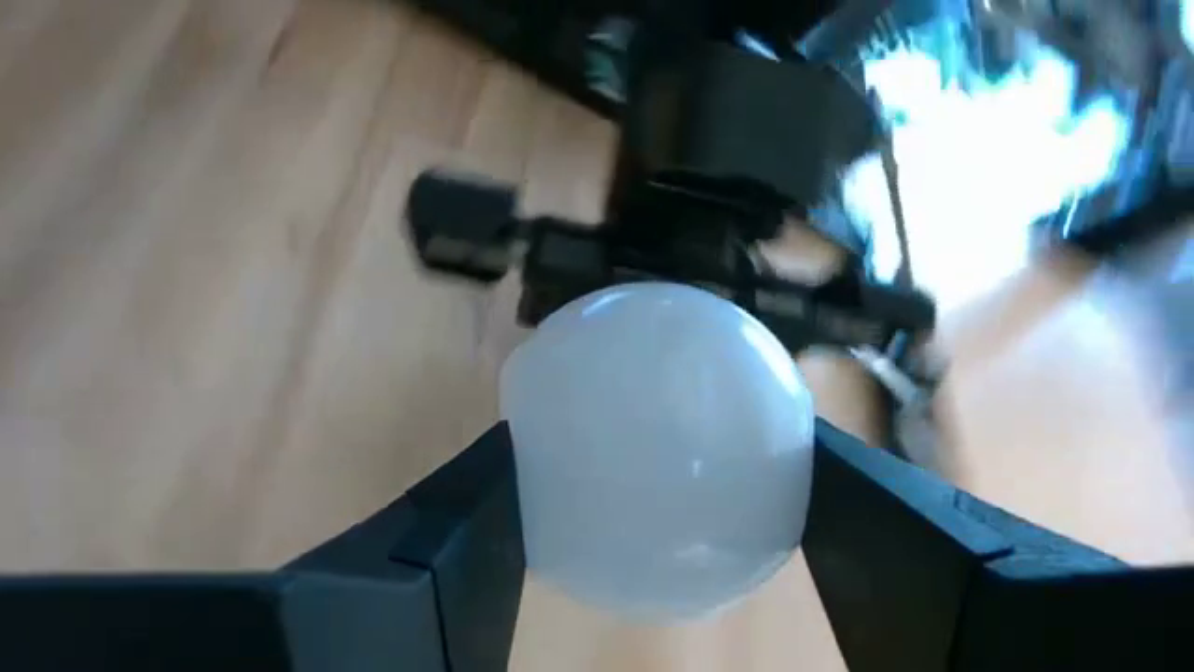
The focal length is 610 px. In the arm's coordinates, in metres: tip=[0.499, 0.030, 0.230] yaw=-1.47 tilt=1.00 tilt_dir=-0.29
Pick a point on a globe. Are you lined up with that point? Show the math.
Globe: pixel (657, 448)
Going straight down, the gripper lands at: (666, 440)
Offset right in the picture ≈ -0.013 m
Offset up in the picture ≈ -0.009 m
Picture right, in the arm's axes = (cos(yaw), sin(yaw)) = (cos(-1.47), sin(-1.47)) = (0.101, -0.995)
Picture up, in the arm's axes = (-sin(yaw), cos(yaw)) = (0.995, 0.101)
Move = offset right × picture right + offset up × picture up = -0.013 × (0.101, -0.995) + (-0.009) × (0.995, 0.101) = (-0.010, 0.012) m
New position = tip + move = (0.499, 0.030) + (-0.010, 0.012) = (0.489, 0.042) m
Distance to move = √((-0.010)² + 0.012²) = 0.016 m
Lined up (within 0.02 m)? 0.016 < 0.02, so yes
